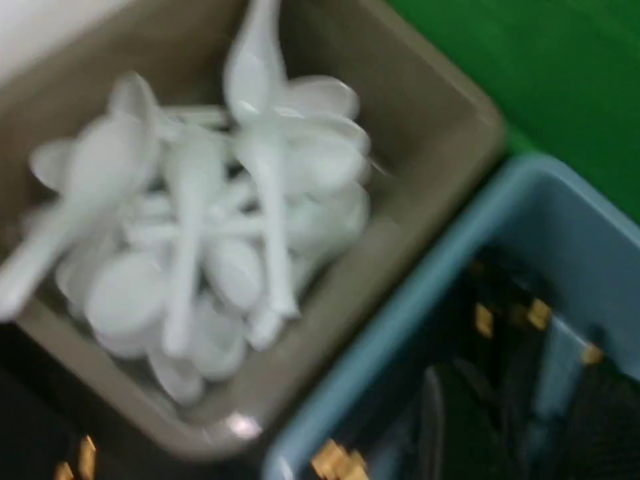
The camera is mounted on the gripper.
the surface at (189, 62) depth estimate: 16.8 inches
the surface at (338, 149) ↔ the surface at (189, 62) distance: 4.8 inches
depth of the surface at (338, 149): 16.7 inches
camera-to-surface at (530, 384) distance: 16.5 inches
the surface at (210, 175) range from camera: 14.8 inches
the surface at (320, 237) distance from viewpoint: 15.5 inches
